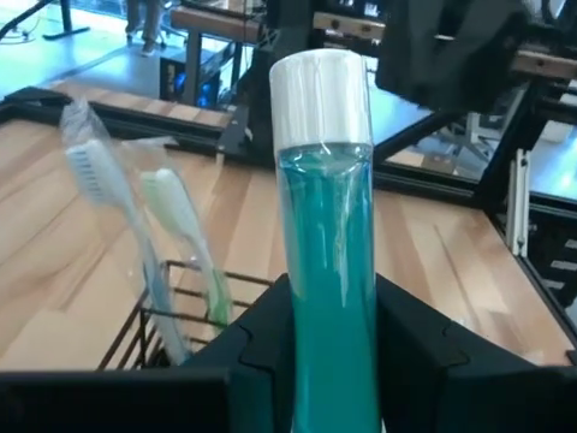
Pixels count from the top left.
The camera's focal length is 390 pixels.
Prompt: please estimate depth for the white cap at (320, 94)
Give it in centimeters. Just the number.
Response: 8.3

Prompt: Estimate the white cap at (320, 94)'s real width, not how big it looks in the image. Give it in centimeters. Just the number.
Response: 2.1

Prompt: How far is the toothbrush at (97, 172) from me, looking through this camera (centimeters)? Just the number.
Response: 15.7

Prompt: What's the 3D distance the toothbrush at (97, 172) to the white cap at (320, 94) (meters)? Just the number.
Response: 0.113

